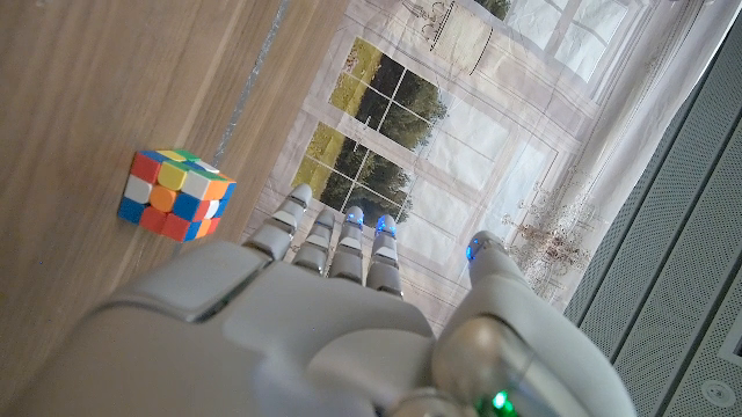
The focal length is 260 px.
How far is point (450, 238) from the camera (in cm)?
64.9
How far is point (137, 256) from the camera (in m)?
0.26
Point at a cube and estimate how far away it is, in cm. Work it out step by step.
Location: (179, 191)
Edge pixels: (157, 233), (192, 154)
Span in pixels = sqrt((192 - 157)**2 + (233 - 154)**2) = 86 px
Physical span ~ 7.4 cm
Distance = focal length * physical span / span in pixels = 260 * 7.4 / 86 = 22.4 cm
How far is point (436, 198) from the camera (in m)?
0.63
